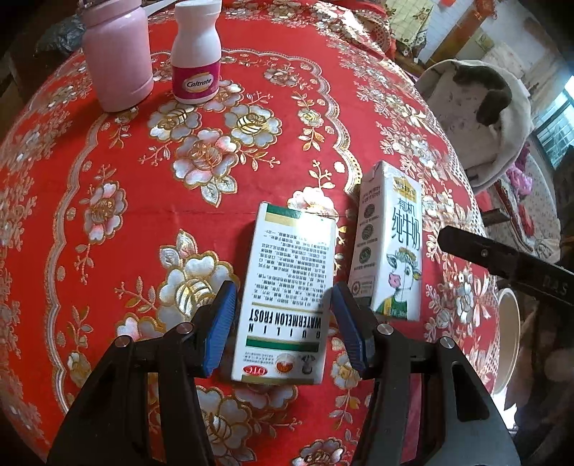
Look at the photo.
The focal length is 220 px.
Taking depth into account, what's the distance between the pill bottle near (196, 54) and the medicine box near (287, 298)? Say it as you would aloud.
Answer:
twenty centimetres
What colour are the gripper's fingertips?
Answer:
Blue
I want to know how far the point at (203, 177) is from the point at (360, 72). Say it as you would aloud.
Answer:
thirty-five centimetres
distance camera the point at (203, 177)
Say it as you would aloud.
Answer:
sixteen centimetres
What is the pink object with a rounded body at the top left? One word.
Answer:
Bottle
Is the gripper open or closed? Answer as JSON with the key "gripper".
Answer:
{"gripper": "open"}
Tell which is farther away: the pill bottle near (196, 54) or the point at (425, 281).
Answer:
the point at (425, 281)
